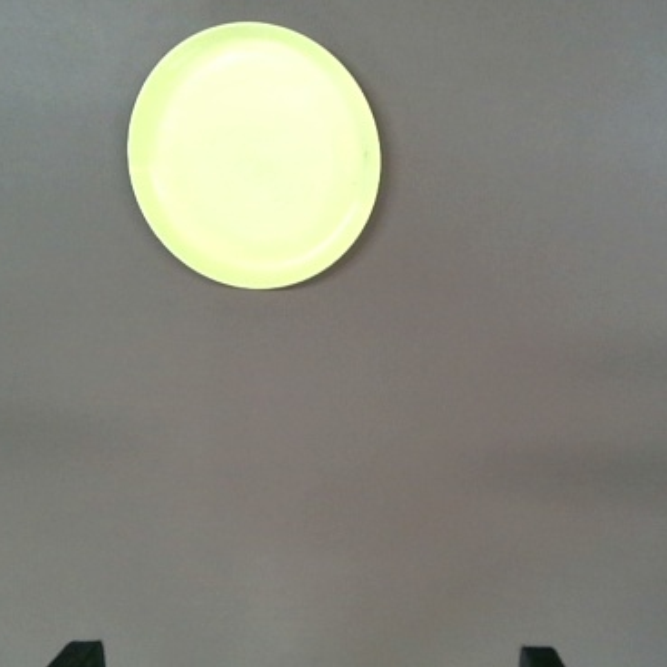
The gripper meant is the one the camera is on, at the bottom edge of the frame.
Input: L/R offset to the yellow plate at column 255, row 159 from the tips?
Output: It's 2.7 inches to the left.
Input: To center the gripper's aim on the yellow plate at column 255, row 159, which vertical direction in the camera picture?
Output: Up, toward the yellow plate at column 255, row 159.
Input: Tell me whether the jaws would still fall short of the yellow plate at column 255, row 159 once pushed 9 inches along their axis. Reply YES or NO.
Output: YES
